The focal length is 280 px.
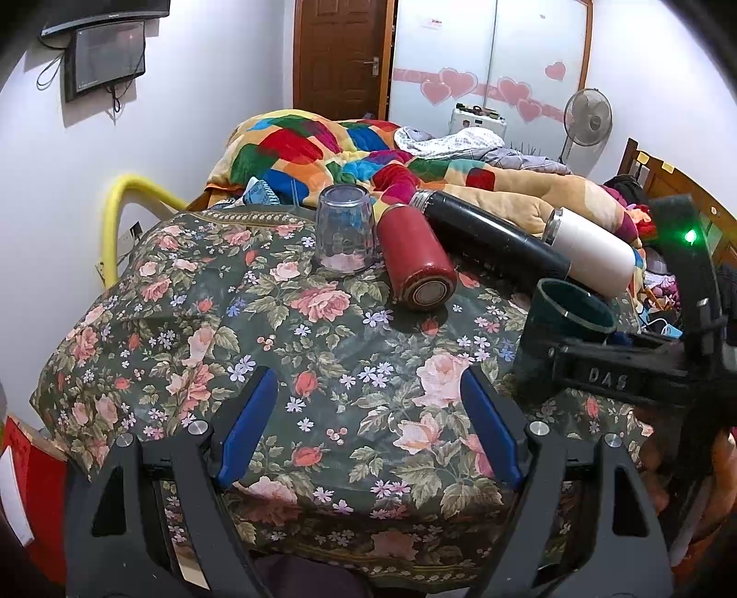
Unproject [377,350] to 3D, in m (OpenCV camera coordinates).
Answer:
(0.007, 0.046, 0.240)

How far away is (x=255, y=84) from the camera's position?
1610 millimetres

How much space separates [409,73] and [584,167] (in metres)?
1.431

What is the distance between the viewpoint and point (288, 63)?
6.233 feet

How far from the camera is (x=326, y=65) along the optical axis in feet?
6.278

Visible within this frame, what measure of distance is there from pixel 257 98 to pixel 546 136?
7.475 ft

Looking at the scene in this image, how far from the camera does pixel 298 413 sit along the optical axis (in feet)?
0.652

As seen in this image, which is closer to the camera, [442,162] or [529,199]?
[529,199]

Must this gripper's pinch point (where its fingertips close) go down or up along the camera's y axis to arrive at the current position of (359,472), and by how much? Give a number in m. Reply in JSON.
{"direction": "down", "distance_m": 0.087}

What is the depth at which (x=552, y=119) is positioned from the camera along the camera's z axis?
4.919 ft

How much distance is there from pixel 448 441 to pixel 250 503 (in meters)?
0.167

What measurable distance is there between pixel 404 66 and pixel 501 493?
2206mm

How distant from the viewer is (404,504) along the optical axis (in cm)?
15.4

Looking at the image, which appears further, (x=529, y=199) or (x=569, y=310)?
(x=529, y=199)

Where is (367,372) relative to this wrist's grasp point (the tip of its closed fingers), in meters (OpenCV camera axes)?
(-0.001, 0.027, 0.095)

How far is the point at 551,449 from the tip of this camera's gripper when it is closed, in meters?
0.089

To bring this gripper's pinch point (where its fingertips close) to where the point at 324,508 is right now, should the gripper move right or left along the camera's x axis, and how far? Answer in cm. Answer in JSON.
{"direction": "left", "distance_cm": 3.0}

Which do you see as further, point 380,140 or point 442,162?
point 380,140

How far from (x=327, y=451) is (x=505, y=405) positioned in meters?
0.142

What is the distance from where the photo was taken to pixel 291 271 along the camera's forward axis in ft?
1.013

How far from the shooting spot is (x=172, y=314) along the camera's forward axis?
0.915 ft

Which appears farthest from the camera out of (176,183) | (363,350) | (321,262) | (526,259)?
(176,183)

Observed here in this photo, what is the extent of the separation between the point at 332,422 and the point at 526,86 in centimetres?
232.5

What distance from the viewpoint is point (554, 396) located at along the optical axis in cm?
20.6

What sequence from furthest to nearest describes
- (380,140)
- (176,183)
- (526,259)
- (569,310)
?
(176,183) → (380,140) → (526,259) → (569,310)

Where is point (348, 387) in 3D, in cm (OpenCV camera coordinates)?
(-1.6, 7.2, 21.7)

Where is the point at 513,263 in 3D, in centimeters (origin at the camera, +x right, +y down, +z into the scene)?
(15.3, -3.5, 27.2)
